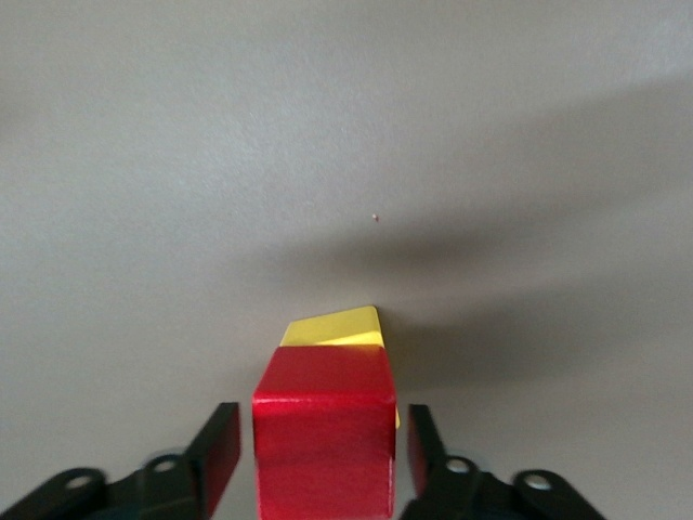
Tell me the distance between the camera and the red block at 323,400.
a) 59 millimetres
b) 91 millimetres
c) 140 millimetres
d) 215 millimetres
c)

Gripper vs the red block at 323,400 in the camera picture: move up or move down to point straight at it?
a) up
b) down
a)

